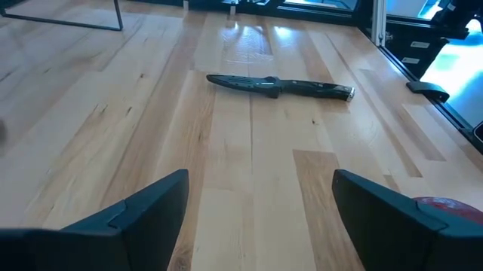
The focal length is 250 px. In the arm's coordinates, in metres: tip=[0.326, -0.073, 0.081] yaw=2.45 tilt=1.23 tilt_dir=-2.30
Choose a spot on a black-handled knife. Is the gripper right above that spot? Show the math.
Black-handled knife: at (269, 86)
Going straight down, the gripper lands at: (244, 266)
Gap right in the image: about 0.029 m
Gap up in the image: about 0.215 m
Image right, in the arm's axes = (cos(yaw), sin(yaw)) = (cos(2.45), sin(2.45)) = (-0.770, 0.638)
Image up, in the arm's axes = (-sin(yaw), cos(yaw)) = (-0.638, -0.770)
Move = gap right * image right + gap up * image up = 0.029 * (-0.770, 0.638) + 0.215 * (-0.638, -0.770) = (-0.160, -0.147) m
Goal = tip + move = (0.326, -0.073) + (-0.160, -0.147) = (0.166, -0.220) m
Length of the move = sqrt((-0.160)^2 + (-0.147)^2) = 0.217 m
Lined up (within 0.02 m)? 0.217 >= 0.02, so no
